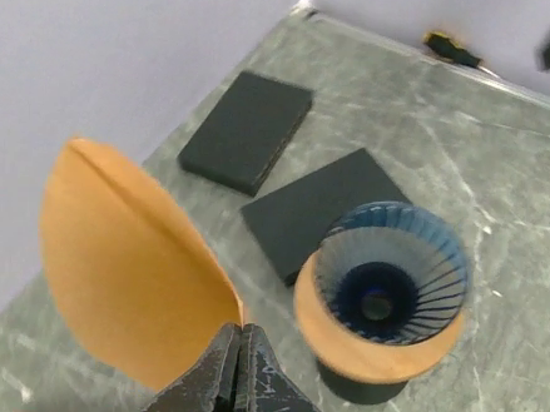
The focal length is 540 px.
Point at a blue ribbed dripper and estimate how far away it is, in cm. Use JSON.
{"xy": [391, 263], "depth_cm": 39.7}
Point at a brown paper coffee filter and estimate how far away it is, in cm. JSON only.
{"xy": [144, 294], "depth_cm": 18.2}
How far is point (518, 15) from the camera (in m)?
0.644
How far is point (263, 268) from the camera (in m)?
0.575
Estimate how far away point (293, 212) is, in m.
0.576
